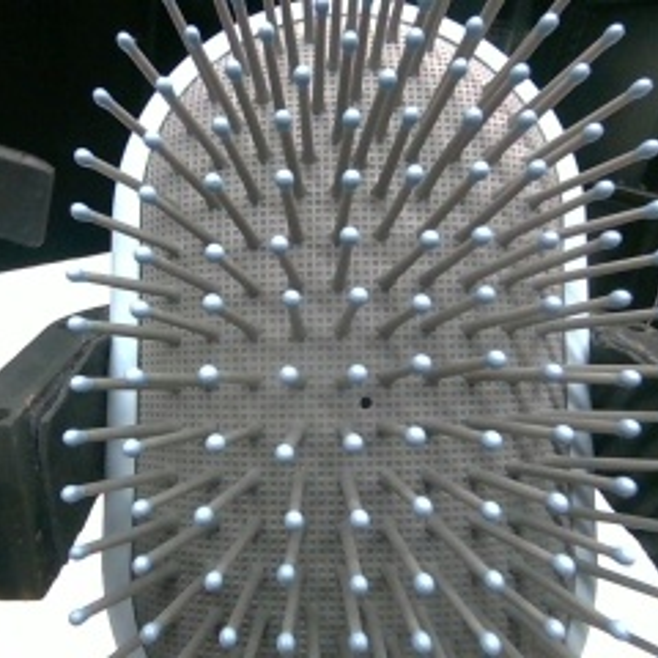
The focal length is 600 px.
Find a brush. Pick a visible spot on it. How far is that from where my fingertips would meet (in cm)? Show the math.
Where the fingertips would meet: at (342, 363), depth ≈ 11.2 cm
Brush: at (357, 475), depth ≈ 8.0 cm
Ahead = object depth - fingertip depth = 8.0 - 11.2 = -3.2 cm
Right of the fingertips ≈ 0.0 cm
Down from the fingertips ≈ 1.3 cm
Straight-line distance = √(ahead² + right² + down²) = √((-3.2)² + 0.0² + 1.3²) = 3.5 cm
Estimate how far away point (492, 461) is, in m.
0.082
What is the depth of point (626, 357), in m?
0.083
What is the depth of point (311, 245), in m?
0.082
